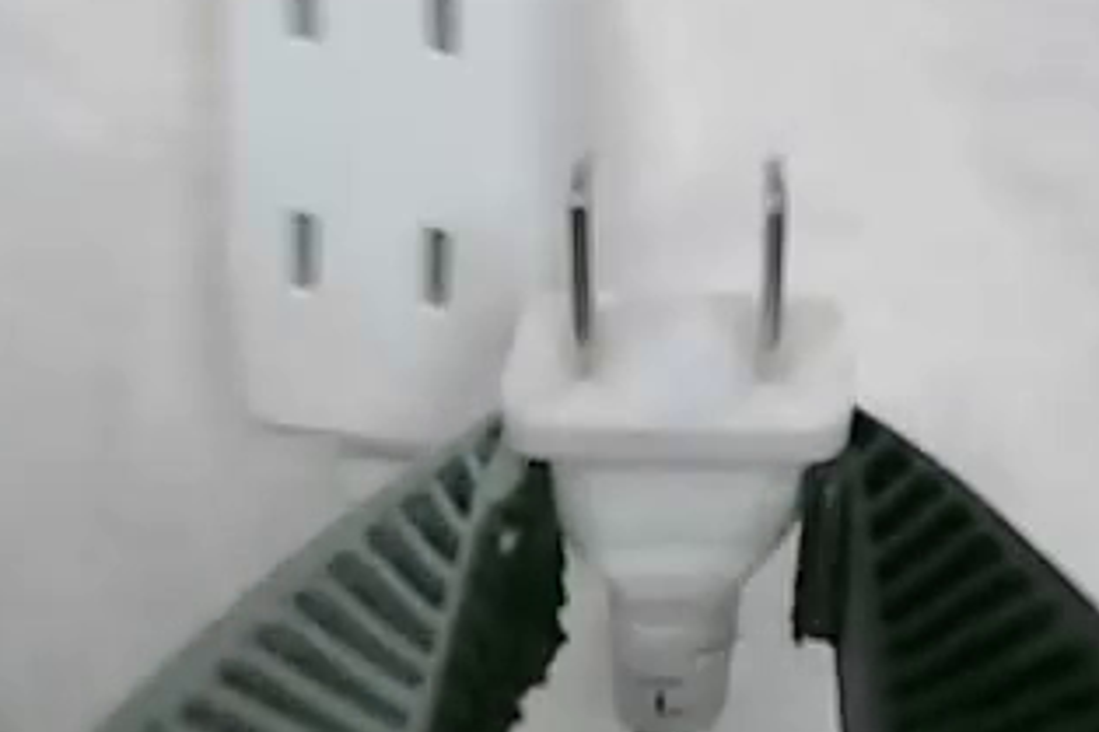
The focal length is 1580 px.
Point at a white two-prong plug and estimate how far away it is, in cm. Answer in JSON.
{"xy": [670, 387], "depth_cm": 12.1}
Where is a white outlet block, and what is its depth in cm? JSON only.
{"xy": [390, 155], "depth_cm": 15.6}
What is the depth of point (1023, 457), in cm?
15.7
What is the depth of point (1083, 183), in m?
0.149
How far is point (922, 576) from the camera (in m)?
0.110
